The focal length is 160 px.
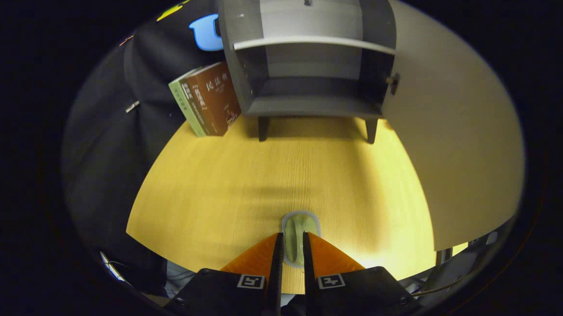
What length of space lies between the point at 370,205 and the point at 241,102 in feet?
1.087

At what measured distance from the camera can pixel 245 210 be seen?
0.869ft

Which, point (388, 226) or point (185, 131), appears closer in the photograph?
point (388, 226)

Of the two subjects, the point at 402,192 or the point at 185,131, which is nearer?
the point at 402,192

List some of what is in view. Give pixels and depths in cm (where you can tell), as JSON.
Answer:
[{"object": "wooden table", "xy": [223, 190], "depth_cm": 29.4}, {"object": "dark cloth wall", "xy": [101, 147]}]

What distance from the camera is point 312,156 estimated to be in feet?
1.050

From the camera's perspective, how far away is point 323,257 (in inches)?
3.41

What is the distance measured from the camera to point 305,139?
35.3 cm

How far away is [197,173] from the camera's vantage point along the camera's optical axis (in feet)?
1.072

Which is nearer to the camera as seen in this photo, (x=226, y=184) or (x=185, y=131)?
(x=226, y=184)

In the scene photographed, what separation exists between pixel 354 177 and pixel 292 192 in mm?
122

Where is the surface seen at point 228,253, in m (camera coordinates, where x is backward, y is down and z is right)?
(-0.217, 0.185, -0.096)

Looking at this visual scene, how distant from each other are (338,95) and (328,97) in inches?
1.28

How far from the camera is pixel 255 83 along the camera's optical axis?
34.9 cm

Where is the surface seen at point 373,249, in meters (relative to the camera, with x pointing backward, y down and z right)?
(-0.190, 0.174, 0.151)

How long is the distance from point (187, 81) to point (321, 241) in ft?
1.327

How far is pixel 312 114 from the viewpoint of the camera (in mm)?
286

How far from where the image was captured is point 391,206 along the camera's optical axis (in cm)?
23.0
